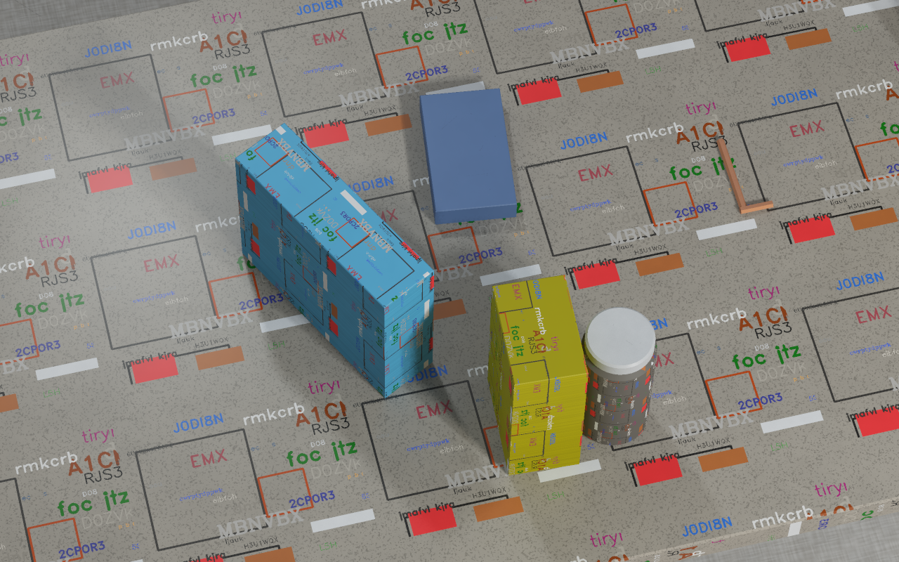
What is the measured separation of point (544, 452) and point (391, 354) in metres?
0.159

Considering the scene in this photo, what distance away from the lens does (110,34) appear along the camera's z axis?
127.06 inches

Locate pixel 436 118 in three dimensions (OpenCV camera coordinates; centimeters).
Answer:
(-1.2, -15.1, 315.6)

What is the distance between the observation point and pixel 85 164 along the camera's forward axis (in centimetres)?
315.4

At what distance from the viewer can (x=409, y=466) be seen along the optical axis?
3.001 m

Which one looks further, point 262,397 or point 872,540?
point 872,540

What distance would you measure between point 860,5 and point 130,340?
30.60 inches

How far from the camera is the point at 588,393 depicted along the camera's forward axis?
294.7 cm

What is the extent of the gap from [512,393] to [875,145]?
1.673ft

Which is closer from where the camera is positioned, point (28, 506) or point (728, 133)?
point (28, 506)

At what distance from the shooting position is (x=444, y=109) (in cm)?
316.1

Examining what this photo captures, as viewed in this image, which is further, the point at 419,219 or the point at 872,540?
the point at 872,540

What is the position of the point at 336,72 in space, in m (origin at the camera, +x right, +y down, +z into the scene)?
(-0.107, -0.198, 3.209)

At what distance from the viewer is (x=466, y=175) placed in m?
3.125

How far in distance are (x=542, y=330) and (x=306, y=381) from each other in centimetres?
26.9

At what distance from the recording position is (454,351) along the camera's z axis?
306.0cm

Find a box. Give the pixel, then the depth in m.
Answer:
(536, 374), 2.856 m

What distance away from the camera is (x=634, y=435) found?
3.005m
